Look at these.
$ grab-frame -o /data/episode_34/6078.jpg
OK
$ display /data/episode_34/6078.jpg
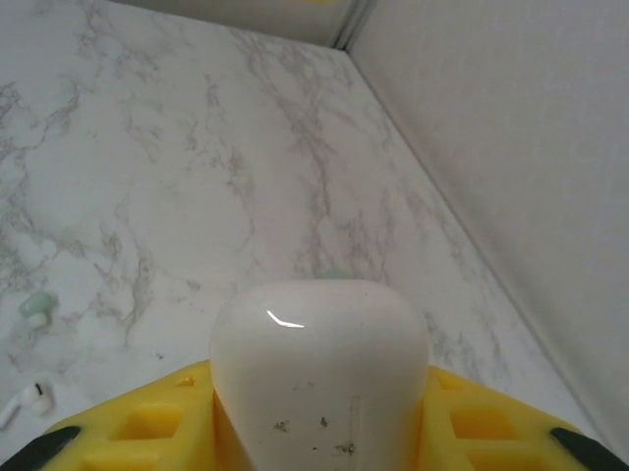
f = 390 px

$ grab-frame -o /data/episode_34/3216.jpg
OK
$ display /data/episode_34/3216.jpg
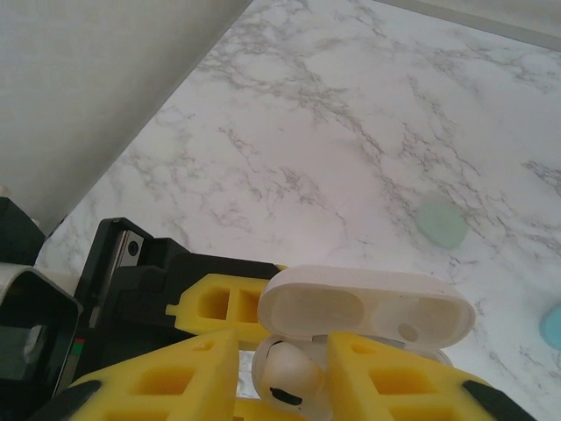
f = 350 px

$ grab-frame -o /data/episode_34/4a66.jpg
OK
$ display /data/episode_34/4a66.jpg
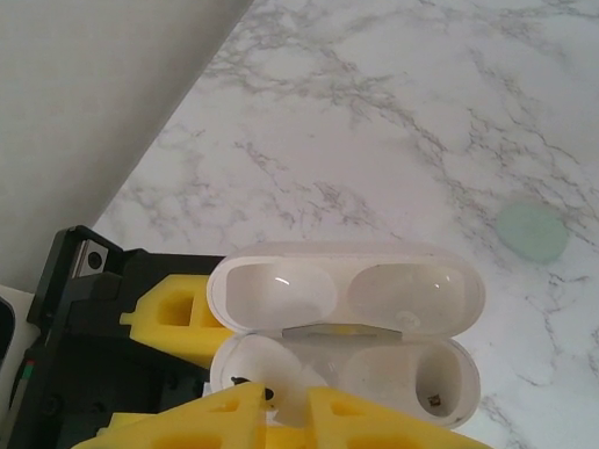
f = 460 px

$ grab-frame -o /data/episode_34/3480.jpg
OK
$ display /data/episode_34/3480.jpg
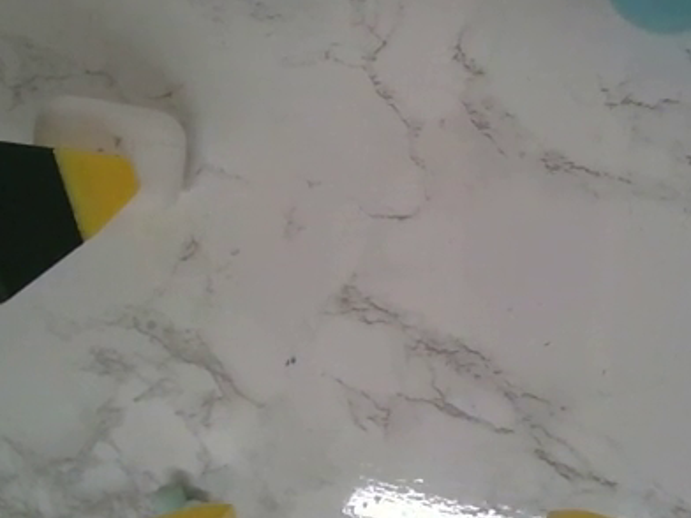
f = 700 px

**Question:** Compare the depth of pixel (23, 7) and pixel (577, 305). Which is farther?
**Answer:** pixel (23, 7)

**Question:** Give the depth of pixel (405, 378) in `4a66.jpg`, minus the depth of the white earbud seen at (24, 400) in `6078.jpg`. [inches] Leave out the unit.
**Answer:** -6.2

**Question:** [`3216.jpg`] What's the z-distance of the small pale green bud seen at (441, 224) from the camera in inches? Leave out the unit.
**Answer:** 16.5

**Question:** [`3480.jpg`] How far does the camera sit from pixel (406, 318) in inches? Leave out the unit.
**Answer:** 10.6

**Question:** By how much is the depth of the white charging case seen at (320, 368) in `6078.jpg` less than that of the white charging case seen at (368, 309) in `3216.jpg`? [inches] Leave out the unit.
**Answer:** 1.1

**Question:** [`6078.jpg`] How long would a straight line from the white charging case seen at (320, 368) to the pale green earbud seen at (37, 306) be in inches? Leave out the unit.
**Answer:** 12.2

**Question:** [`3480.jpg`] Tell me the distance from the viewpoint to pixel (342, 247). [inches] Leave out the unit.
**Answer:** 11.1

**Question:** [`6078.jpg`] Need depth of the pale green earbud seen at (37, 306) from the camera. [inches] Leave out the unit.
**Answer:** 11.5

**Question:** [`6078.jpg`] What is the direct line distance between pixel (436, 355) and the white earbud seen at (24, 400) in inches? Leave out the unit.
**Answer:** 15.0

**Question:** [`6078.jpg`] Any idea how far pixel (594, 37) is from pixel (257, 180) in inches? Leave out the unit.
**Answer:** 17.5

